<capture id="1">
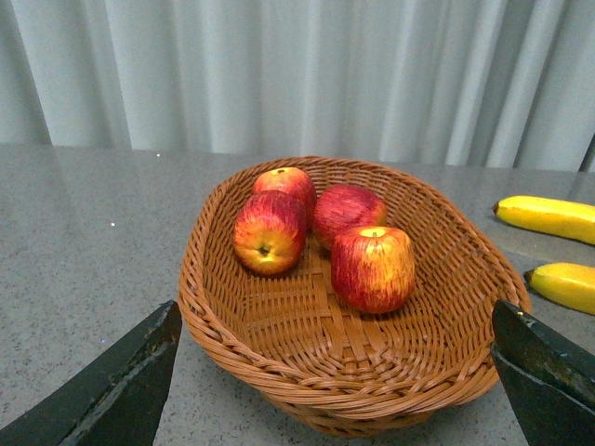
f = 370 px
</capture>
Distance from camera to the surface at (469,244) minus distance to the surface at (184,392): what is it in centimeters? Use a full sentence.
The surface at (469,244) is farther from the camera than the surface at (184,392) by 6.1 cm.

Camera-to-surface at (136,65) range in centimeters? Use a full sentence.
The photo places the surface at (136,65) at a depth of 60.2 cm.

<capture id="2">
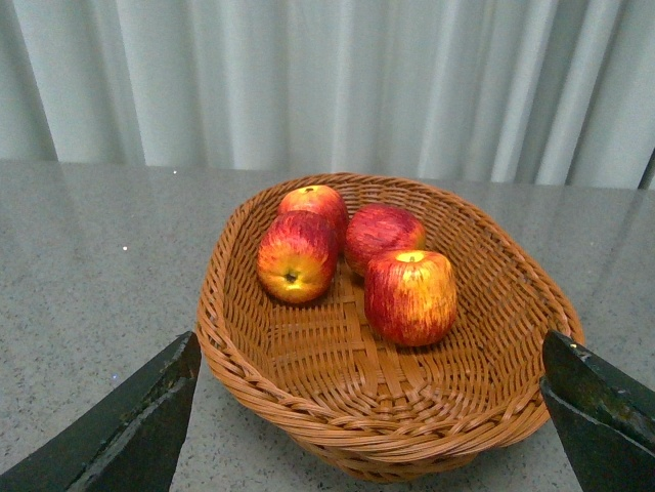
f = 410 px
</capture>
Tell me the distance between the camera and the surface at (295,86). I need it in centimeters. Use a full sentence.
The z-distance from the camera to the surface at (295,86) is 63.9 cm.

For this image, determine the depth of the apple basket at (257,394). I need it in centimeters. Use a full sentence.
The estimated depth of the apple basket at (257,394) from the camera is 18.7 cm.

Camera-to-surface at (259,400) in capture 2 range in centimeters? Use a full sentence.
Relative to the camera, the surface at (259,400) in capture 2 sits at a depth of 18.4 cm.

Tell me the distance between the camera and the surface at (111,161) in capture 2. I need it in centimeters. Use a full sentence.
The estimated depth of the surface at (111,161) in capture 2 from the camera is 70.9 cm.

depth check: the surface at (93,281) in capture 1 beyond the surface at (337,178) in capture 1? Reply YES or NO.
NO

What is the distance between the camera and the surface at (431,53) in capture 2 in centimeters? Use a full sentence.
Along the camera's viewing axis, the surface at (431,53) in capture 2 is 58.5 cm out.

